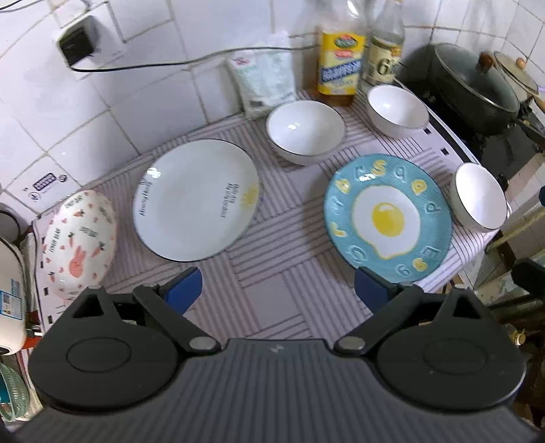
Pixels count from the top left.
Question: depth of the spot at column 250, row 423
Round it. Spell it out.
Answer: four centimetres

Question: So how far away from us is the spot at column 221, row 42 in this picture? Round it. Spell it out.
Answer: thirty-four centimetres

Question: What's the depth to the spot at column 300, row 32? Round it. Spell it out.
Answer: thirty-eight centimetres

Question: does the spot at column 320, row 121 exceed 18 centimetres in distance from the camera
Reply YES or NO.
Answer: YES

